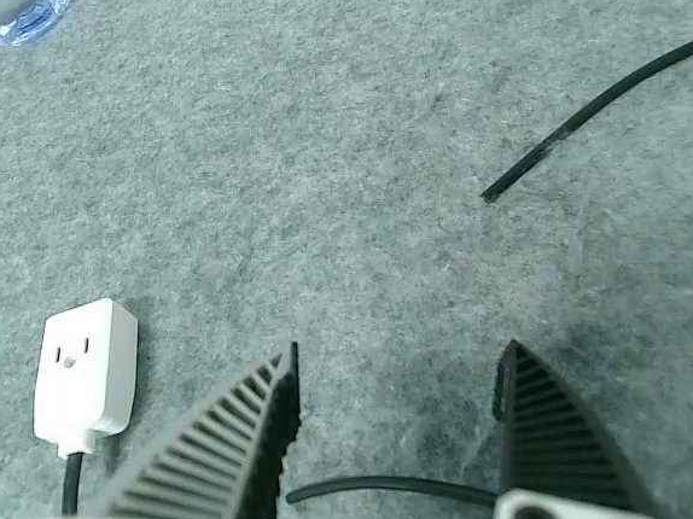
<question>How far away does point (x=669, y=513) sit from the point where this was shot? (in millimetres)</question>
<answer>~135 mm</answer>
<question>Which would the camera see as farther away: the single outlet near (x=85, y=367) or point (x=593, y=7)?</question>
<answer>point (x=593, y=7)</answer>
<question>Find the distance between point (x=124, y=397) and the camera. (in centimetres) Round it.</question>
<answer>~18 cm</answer>
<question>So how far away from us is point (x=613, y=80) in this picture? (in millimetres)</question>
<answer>~194 mm</answer>
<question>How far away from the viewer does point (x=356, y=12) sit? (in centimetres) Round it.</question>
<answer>~24 cm</answer>
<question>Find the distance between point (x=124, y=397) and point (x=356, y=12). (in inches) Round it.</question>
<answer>~7 in</answer>
